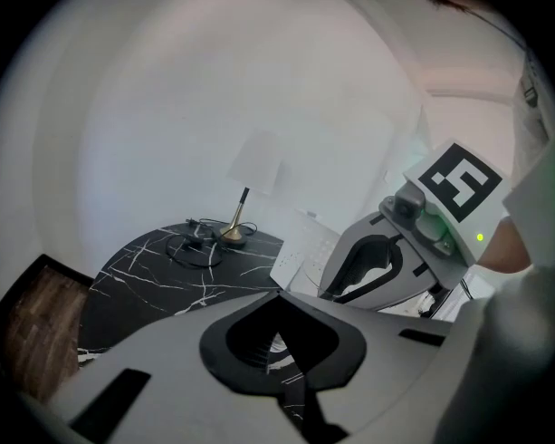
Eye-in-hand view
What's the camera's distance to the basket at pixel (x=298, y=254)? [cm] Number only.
32.8
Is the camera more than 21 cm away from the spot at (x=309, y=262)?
yes
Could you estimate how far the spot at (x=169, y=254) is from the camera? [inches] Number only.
11.3
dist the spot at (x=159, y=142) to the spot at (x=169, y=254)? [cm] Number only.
44.6
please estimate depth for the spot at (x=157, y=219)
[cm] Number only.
50.0
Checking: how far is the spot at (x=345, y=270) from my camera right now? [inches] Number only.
4.8
